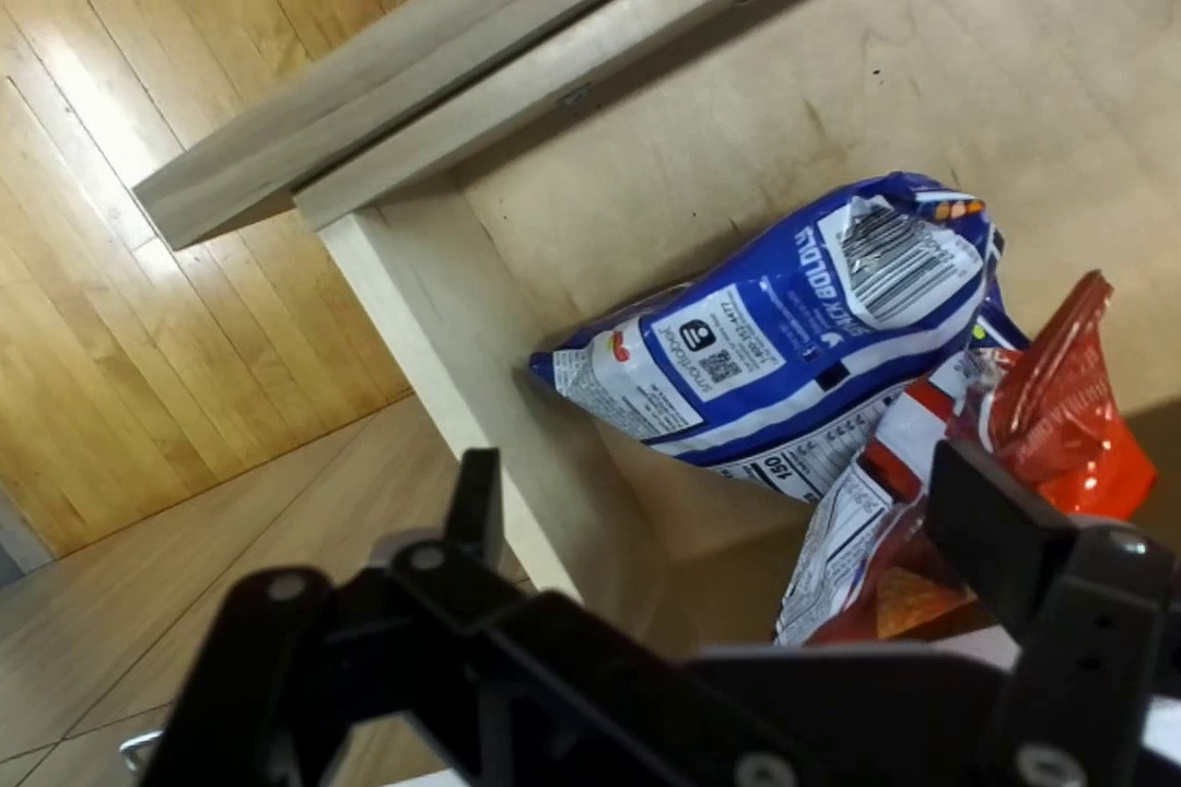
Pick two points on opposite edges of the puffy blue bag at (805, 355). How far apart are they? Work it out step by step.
Physical span ≈ 12.0 cm
Edge pixels: (644, 443), (1000, 251)
Span in pixels = √((1000 - 644)² + (443 - 251)²) = 404 px
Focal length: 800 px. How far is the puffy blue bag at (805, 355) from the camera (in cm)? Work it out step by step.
Distance = focal length · physical span / span in pixels = 800 · 12.0 / 404 = 23.8 cm
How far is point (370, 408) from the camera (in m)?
1.157
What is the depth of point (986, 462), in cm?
14.5
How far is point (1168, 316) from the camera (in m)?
0.274
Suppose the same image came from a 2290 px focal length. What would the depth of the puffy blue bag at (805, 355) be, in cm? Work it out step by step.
Distance = focal length · physical span / span in pixels = 2290 · 12.0 / 404 = 68.0 cm
